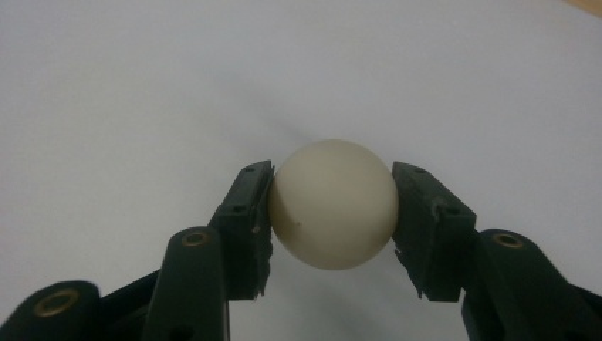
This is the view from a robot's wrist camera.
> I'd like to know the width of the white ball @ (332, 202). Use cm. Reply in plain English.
3.9 centimetres wide.
